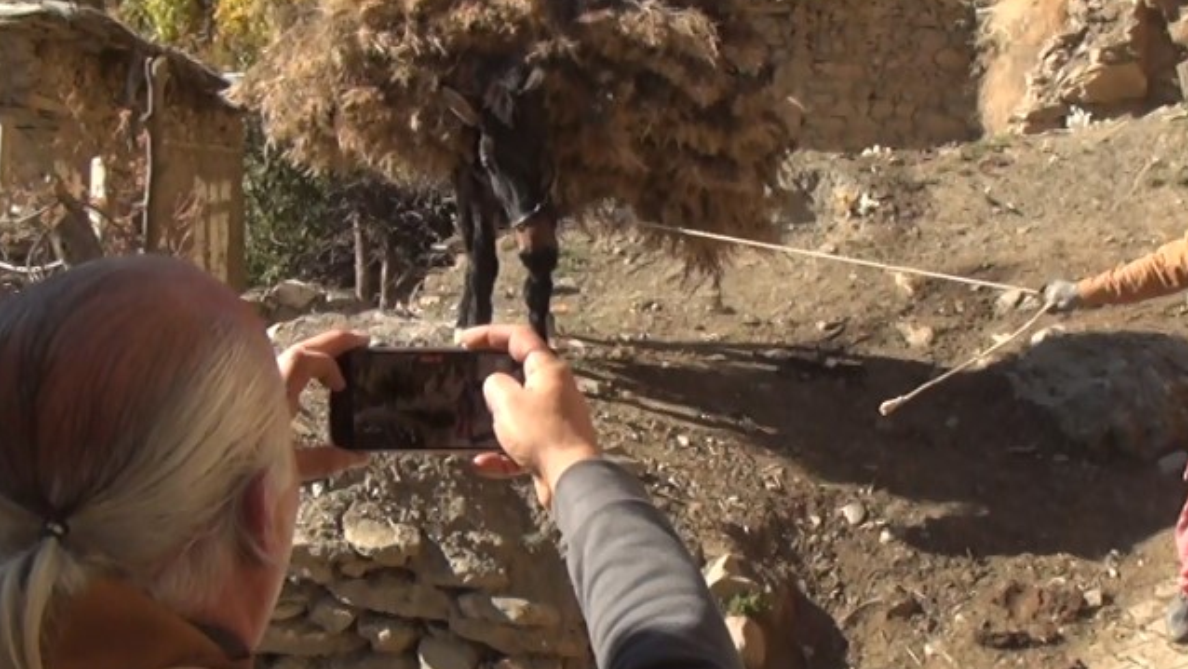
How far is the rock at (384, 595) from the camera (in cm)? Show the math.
Edge pixels: (329, 585), (453, 607)
Real span ≈ 40.9 cm
Span in pixels = √((453 - 329)² + (607 - 585)²) = 126 px
Focal length ≈ 1970 px
Depth = focal length · real span / span in pixels = 1970 · 40.9 / 126 = 639.5 cm
